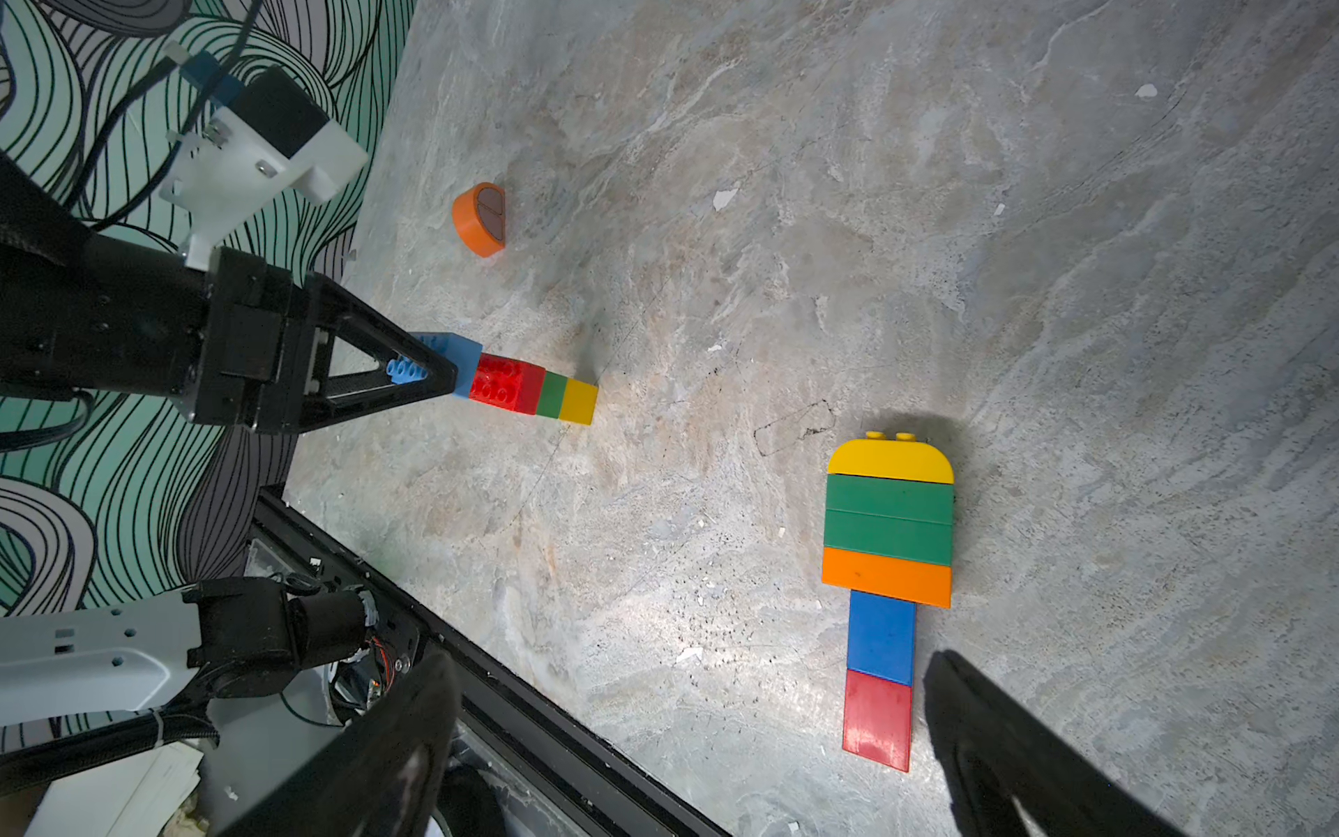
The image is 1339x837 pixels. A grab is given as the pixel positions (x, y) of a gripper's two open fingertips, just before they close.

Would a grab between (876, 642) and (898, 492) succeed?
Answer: No

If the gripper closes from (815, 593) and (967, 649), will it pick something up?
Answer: Yes

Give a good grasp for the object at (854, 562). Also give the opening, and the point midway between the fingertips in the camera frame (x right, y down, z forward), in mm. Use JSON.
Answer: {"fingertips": [[812, 570], [973, 602]], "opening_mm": 85, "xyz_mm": [118, 92, 271]}

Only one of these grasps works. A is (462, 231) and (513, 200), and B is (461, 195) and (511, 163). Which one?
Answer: A

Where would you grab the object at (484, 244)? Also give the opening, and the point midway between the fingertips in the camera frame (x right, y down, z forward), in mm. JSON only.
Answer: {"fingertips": [[462, 251], [513, 214]], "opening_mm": 77, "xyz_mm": [-201, -174, 488]}

